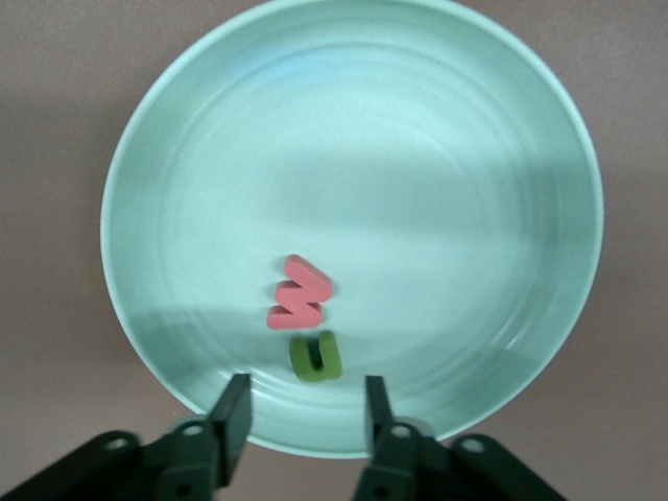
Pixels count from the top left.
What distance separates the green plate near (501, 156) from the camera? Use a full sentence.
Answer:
From the look of it, the green plate near (501, 156) is 6.5in from the camera.
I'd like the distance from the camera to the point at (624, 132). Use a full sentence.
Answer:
The estimated depth of the point at (624, 132) from the camera is 6.9in.
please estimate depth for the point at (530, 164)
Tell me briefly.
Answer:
The point at (530, 164) lies at roughly 6.4in from the camera.
